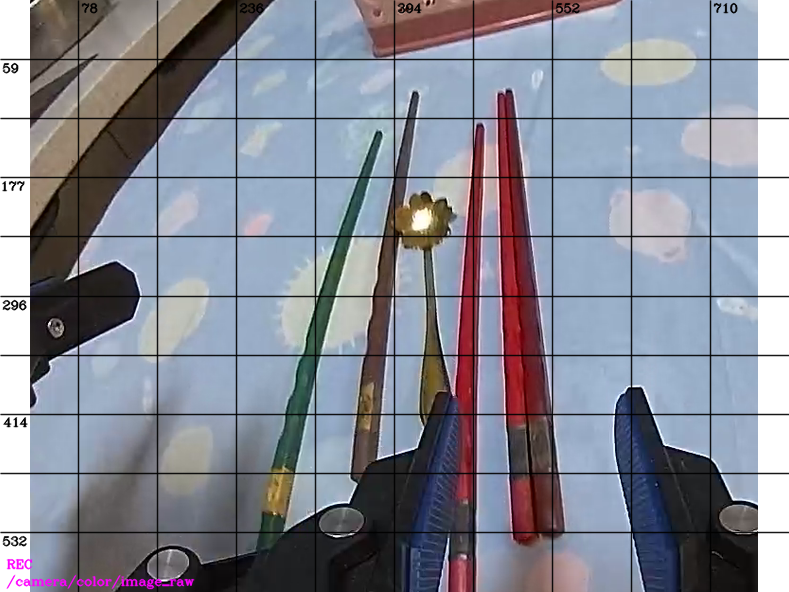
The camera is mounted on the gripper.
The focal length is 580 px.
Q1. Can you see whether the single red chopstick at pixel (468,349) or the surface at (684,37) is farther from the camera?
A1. The surface at (684,37).

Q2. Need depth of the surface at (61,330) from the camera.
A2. 14.7 cm.

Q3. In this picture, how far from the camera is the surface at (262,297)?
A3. 28.7 cm.

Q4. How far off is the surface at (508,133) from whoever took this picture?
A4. 28.5 cm.

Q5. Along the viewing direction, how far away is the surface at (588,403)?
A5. 18.6 cm.

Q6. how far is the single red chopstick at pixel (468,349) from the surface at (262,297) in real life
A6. 11.9 cm.

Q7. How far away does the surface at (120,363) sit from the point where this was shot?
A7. 30.9 cm.

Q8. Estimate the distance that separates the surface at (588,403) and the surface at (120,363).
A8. 25.4 cm.

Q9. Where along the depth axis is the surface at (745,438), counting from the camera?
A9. 15.3 cm.

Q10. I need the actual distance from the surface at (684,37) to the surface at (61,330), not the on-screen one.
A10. 33.4 cm.

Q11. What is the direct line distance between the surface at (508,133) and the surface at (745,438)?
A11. 19.1 cm.

